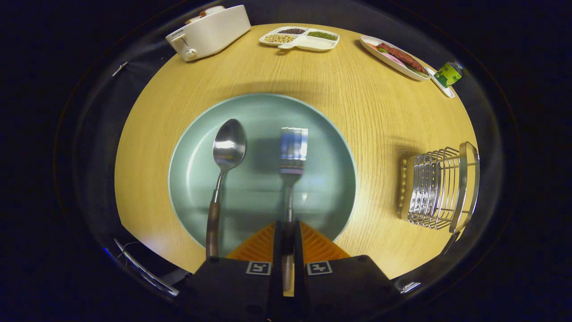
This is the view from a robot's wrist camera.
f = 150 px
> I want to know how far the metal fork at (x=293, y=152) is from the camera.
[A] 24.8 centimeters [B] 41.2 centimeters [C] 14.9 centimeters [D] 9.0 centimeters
[C] 14.9 centimeters
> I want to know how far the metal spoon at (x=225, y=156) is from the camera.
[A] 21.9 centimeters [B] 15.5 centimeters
[B] 15.5 centimeters
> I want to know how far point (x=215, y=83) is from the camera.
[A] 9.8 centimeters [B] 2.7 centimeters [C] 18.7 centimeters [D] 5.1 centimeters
[C] 18.7 centimeters
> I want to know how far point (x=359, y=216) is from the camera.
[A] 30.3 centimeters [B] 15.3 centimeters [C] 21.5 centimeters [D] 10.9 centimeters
[B] 15.3 centimeters
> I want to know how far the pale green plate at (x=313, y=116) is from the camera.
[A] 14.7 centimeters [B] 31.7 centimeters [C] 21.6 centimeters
[A] 14.7 centimeters
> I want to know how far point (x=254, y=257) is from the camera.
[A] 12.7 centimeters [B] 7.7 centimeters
[B] 7.7 centimeters
